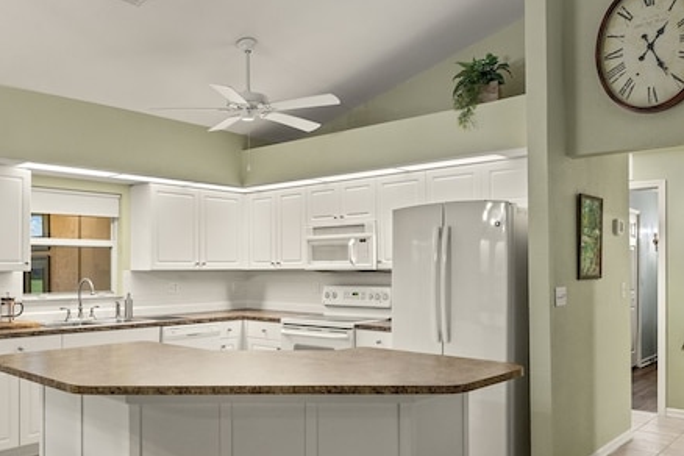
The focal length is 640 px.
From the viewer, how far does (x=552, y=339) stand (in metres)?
3.87

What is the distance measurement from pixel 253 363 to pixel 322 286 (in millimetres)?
3309

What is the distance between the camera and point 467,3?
15.0ft

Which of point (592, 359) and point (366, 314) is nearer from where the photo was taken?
point (592, 359)

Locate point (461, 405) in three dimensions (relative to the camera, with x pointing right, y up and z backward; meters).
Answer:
(0.52, -0.78, -2.84)

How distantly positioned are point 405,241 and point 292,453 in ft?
6.92

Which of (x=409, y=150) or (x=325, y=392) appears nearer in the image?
(x=325, y=392)

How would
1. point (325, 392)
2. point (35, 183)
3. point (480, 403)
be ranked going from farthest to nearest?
1. point (35, 183)
2. point (480, 403)
3. point (325, 392)

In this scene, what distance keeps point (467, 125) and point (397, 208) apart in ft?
2.52

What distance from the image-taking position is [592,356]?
14.4ft

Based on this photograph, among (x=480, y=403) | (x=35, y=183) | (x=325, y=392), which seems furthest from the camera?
(x=35, y=183)

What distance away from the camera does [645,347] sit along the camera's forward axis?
852 centimetres

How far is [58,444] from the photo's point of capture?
2821 millimetres

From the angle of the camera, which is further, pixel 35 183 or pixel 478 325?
pixel 35 183

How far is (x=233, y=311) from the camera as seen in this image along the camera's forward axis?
20.7 feet

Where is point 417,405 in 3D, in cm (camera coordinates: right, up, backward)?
(30, -71, -257)

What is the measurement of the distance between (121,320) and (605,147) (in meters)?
3.79

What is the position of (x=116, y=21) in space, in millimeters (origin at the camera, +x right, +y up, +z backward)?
(-1394, 1275, -3934)

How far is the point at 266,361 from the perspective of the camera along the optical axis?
2807mm

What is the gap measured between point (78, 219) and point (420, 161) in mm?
2936

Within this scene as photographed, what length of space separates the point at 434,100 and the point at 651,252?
4.70 m

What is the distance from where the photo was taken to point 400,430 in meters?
2.54

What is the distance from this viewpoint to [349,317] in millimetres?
5453
